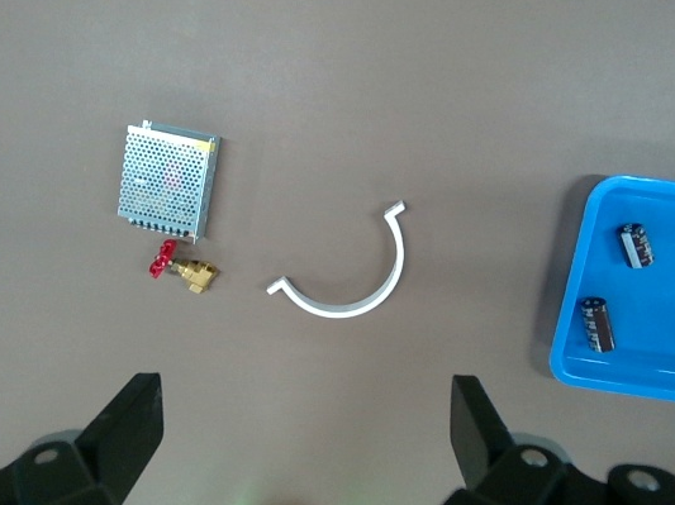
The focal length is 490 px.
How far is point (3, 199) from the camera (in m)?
0.63
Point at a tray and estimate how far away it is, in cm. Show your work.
Position in the image: (671, 306)
Opposite edges: (642, 395), (671, 182)
Apparent size = √((671 − 642)² + (395 − 182)²) = 215 px
Real size ≈ 26.3 cm
Depth = focal length × real size / apparent size = 490 × 26.3 / 215 = 59.9 cm
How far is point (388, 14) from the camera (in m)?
0.56
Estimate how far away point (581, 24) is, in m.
0.55
